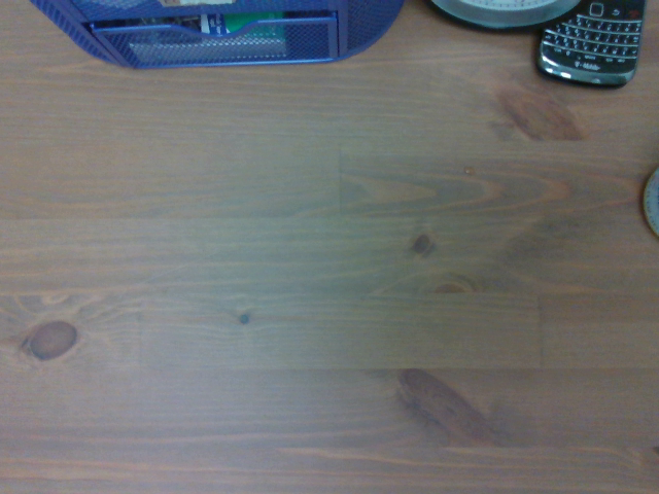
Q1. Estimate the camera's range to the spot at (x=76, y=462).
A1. 14.9 inches

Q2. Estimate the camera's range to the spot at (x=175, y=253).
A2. 15.3 inches

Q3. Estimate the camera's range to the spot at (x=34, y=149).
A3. 15.6 inches

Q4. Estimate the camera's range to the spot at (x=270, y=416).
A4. 14.9 inches

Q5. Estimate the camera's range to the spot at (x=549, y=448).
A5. 14.7 inches

